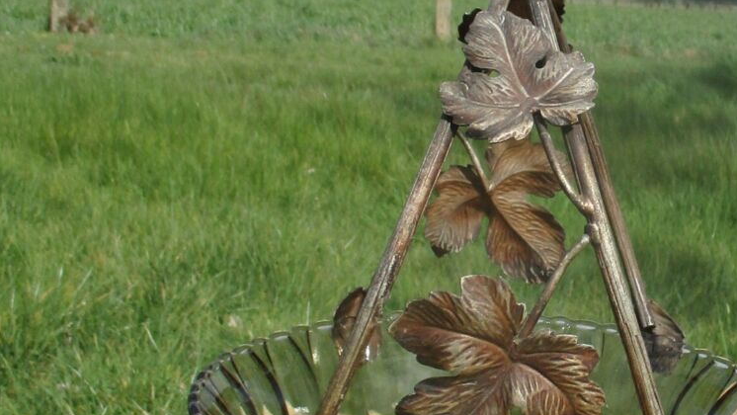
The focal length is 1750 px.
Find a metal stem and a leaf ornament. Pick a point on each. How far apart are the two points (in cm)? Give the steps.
Metal stem: pixel (608, 245), depth ≈ 65.8 cm
Leaf ornament: pixel (487, 381), depth ≈ 64.9 cm
Gap in the image plane ≈ 6.8 cm
Depth gap = 65.8 - 64.9 = 0.9 cm
Total distance = sqrt(gap in the image plane^2 + depth gap^2) = sqrt(6.8^2 + 0.9^2) = 6.9 cm
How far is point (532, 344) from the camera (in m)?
0.65
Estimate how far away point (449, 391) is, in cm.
64.8
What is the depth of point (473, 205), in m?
0.71
